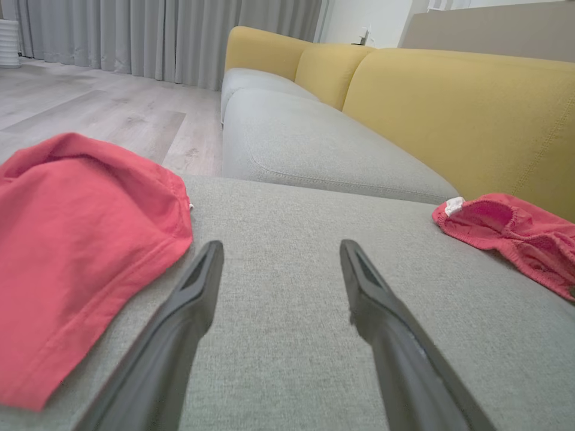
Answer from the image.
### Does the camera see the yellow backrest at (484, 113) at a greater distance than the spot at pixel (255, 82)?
No.

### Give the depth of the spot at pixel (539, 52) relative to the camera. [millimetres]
The camera is 956 millimetres from the spot at pixel (539, 52).

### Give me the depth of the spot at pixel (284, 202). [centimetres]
I'd estimate 36.5 centimetres.

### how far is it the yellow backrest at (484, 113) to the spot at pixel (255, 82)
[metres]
Estimated: 1.306 metres.

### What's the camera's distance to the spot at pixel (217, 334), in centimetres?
Maybe 17.7 centimetres.

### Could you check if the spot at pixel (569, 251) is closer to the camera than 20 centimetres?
No.

